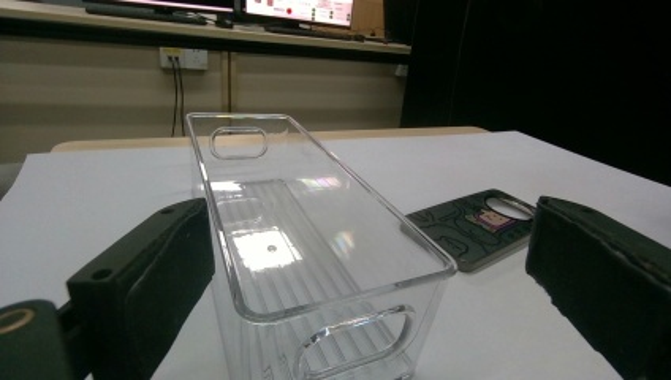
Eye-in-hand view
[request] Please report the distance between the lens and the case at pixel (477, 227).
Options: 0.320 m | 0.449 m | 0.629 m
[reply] 0.320 m
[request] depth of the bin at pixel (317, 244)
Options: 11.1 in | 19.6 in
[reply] 11.1 in
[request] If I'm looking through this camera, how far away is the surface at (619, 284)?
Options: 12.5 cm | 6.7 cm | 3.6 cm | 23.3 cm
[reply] 6.7 cm
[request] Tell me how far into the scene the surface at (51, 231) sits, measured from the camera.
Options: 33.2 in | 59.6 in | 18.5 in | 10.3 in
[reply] 10.3 in
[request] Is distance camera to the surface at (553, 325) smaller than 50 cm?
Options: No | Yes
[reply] Yes
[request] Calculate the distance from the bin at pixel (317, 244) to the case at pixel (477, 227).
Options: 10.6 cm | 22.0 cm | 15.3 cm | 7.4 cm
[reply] 15.3 cm
